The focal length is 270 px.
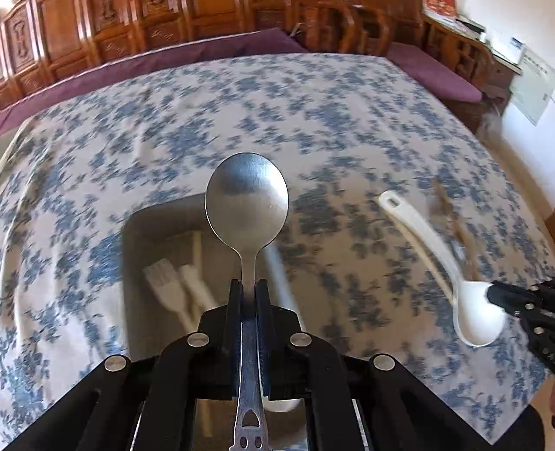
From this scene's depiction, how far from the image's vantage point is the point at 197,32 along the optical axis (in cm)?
91.2

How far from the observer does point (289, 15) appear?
0.943 metres

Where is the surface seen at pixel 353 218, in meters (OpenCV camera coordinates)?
(0.086, -0.007, 0.293)

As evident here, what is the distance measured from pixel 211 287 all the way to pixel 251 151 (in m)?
0.191

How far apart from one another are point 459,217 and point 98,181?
1.631ft

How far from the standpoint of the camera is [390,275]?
0.845 ft

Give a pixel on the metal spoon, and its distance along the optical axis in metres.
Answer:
[248, 203], 0.136 metres

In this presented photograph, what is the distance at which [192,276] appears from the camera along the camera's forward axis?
23.3 centimetres

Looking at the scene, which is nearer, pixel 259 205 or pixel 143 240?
pixel 259 205

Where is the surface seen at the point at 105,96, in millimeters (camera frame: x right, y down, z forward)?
(-362, -278, 438)

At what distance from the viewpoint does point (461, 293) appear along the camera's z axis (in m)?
0.191

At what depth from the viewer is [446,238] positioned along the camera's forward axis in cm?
28.8

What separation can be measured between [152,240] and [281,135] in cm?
23.1

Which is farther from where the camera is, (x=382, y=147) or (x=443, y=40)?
(x=443, y=40)

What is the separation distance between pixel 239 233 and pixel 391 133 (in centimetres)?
37.0

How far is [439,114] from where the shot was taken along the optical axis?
18.28 inches

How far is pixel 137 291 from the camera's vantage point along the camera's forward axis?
0.652 feet

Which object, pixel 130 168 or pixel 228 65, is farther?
pixel 228 65
